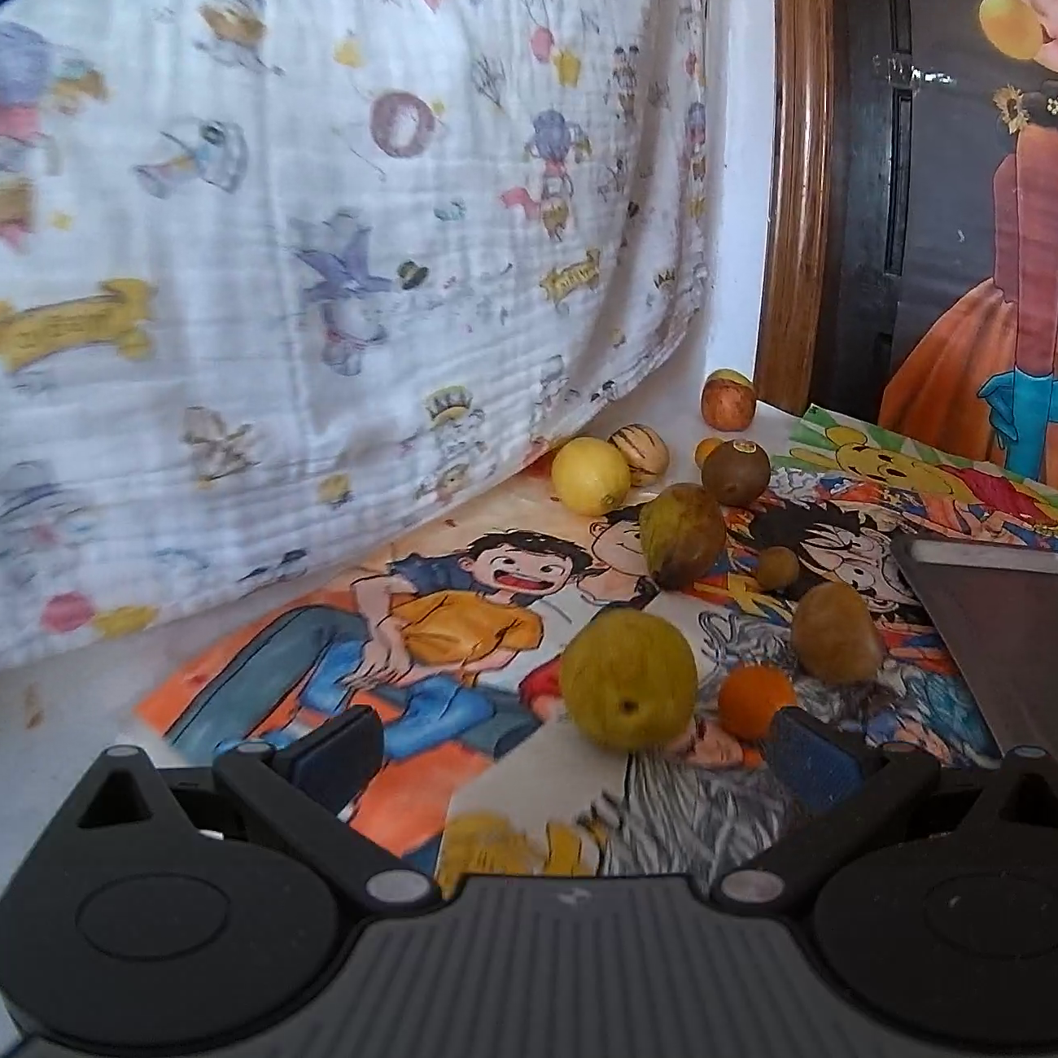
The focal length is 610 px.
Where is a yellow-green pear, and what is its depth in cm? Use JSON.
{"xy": [625, 679], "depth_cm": 20.5}
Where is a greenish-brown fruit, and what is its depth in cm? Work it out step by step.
Location: (683, 534)
Opposite edges: (668, 488), (697, 579)
Apparent size = sqrt((697 - 668)**2 + (579 - 488)**2) = 96 px
Actual size ~ 5.6 cm
Depth = focal length * actual size / apparent size = 610 * 5.6 / 96 = 35.6 cm
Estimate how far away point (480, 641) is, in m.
0.290
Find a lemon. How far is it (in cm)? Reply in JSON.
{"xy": [590, 474], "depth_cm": 40.7}
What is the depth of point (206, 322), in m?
0.179
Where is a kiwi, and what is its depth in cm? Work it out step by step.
Location: (736, 470)
Opposite edges: (709, 453), (763, 491)
Apparent size = sqrt((763 - 709)**2 + (491 - 453)**2) = 66 px
Actual size ~ 5.2 cm
Depth = focal length * actual size / apparent size = 610 * 5.2 / 66 = 48.1 cm
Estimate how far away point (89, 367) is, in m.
0.145
